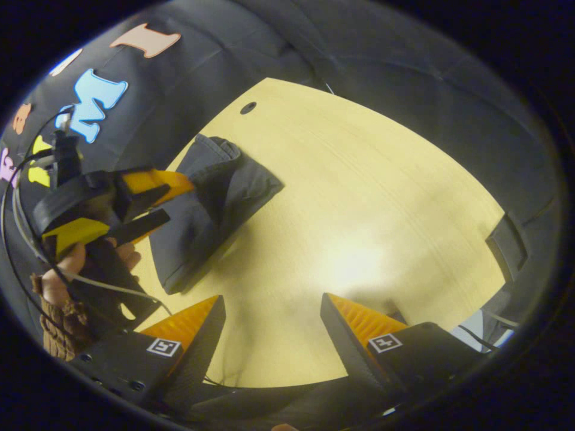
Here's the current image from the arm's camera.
In terms of depth, which comes first from the camera: the point at [192, 346] or the table @ [366, 197]? Answer 'none' if you can't see it. Going with the point at [192, 346].
Estimate the distance between the camera and the point at [302, 205]. Give it in mm. Roughly 260 mm from the viewpoint.
